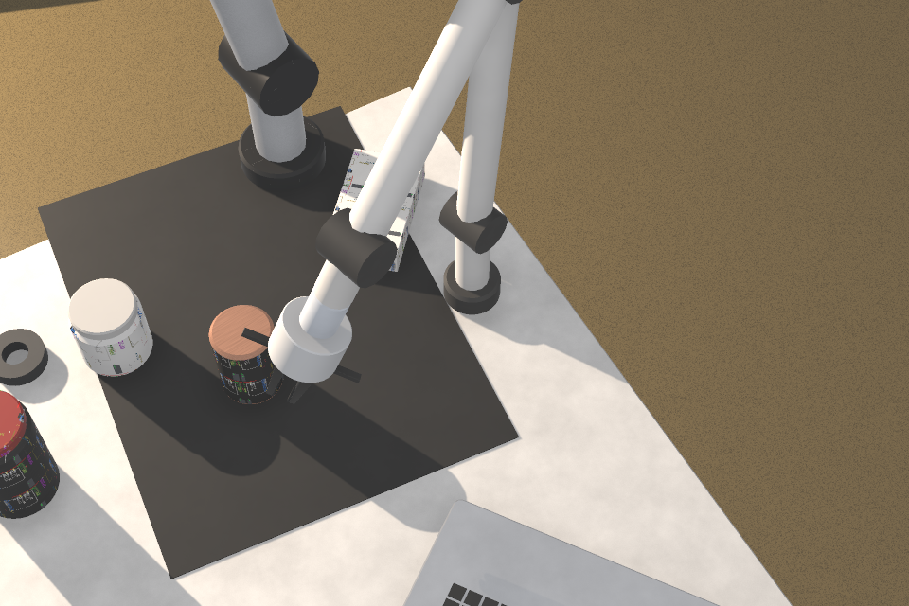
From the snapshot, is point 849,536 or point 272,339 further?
point 849,536

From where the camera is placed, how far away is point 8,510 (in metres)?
1.525

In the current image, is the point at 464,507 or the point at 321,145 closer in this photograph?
the point at 464,507

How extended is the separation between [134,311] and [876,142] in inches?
68.54

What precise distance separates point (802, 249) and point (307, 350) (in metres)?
1.503

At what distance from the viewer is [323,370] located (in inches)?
55.51

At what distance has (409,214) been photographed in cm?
174.5

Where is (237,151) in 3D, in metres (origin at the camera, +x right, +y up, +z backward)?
(-0.291, 0.204, -1.841)

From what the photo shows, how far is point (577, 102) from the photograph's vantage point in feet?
9.319

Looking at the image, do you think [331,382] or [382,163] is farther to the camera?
[331,382]

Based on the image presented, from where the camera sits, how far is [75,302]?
1.592 metres

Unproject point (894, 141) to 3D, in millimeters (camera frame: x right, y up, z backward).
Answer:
(891, 327, -2783)

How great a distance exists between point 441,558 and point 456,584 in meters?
0.035

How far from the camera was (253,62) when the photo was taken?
1.621 meters

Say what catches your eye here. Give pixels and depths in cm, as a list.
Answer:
- can [241, 354]: 153.7 cm

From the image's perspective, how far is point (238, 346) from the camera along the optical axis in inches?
60.76

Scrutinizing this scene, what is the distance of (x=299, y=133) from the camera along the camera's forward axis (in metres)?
1.765

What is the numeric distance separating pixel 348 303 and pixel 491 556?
0.348 meters
